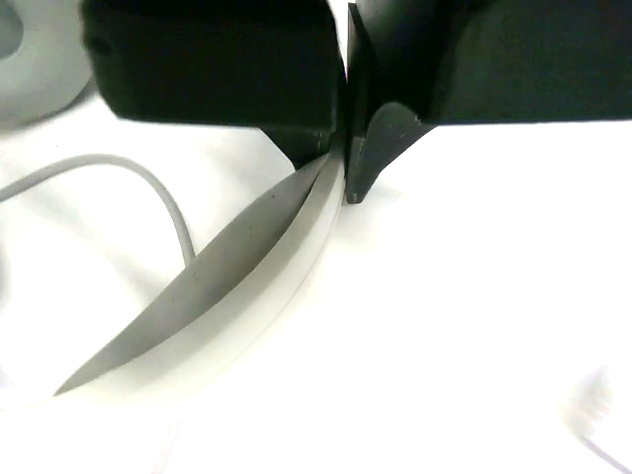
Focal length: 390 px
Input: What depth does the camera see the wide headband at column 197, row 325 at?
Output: roughly 3.0 inches
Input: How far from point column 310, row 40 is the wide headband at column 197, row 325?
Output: roughly 2.5 inches
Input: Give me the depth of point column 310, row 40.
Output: roughly 1.2 inches
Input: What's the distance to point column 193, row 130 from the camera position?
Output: roughly 6.6 inches
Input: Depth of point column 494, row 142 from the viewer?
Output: roughly 5.9 inches
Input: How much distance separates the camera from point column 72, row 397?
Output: roughly 2.7 inches
